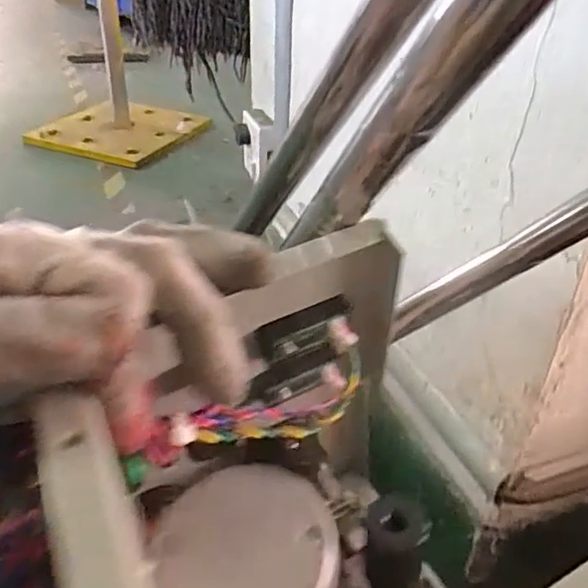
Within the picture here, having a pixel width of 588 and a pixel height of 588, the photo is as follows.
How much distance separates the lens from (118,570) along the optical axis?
0.14m

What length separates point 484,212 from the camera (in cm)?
39.0

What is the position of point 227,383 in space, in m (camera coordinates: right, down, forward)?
(-0.021, 0.027, 0.181)

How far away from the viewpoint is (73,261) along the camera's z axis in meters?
0.18

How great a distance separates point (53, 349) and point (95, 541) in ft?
0.16

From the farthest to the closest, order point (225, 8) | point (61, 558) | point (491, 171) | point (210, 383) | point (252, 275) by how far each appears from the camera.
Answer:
point (225, 8) > point (491, 171) > point (252, 275) > point (210, 383) > point (61, 558)

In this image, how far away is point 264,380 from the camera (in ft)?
0.97

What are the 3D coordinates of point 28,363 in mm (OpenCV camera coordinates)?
(-72, 18, 158)

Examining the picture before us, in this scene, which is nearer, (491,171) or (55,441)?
(55,441)

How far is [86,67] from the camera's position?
1.95 meters

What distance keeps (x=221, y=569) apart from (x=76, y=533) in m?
0.06

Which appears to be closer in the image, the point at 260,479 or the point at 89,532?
the point at 89,532

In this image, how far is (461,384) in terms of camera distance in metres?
0.46

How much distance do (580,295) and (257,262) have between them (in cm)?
22.7

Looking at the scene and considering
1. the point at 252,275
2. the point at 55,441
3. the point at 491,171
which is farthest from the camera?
the point at 491,171

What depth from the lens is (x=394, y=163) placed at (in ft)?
0.69

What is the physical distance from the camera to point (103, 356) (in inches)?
6.16

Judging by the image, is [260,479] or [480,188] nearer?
[260,479]

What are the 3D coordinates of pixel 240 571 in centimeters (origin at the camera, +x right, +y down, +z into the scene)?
(-1.7, 8.3, 18.6)

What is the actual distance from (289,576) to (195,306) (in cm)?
8.7

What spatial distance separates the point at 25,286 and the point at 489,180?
30.5 cm

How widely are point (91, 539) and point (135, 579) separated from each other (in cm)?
1.5

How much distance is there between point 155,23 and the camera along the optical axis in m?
0.86
